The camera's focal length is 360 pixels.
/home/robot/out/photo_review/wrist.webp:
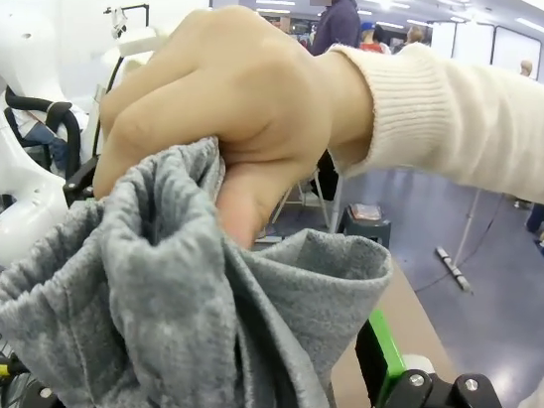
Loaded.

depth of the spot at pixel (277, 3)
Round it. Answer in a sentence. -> That's 5.9 metres.
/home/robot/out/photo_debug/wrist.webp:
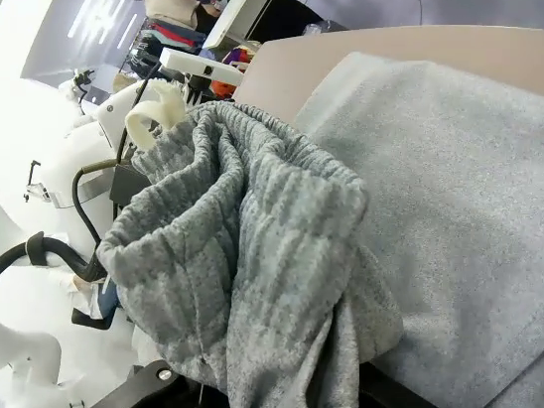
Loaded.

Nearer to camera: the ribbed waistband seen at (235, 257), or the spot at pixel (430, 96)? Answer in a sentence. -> Pretty sure it's the ribbed waistband seen at (235, 257).
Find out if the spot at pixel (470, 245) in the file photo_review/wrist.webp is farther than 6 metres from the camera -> no
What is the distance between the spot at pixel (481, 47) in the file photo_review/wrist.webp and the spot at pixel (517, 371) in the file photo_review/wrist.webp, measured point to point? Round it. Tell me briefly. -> About 4.6 metres.
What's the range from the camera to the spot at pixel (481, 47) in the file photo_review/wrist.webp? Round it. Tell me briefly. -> 4.3 metres, roughly.
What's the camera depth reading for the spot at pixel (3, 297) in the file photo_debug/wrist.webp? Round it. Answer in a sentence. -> The spot at pixel (3, 297) in the file photo_debug/wrist.webp sits about 2.5 metres away.
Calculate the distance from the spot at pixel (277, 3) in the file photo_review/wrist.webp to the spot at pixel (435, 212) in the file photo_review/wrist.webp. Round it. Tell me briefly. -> Close to 4.9 metres.
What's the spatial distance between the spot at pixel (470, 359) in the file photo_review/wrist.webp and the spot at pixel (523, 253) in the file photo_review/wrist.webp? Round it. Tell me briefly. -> Estimated: 1.5 metres.
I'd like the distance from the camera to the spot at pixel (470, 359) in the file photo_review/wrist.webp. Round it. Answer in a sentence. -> The depth is 1.6 metres.
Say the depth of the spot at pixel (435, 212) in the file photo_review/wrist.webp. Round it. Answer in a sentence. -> The camera is 3.1 metres from the spot at pixel (435, 212) in the file photo_review/wrist.webp.
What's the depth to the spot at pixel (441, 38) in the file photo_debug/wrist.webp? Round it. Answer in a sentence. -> Its depth is about 0.2 metres.
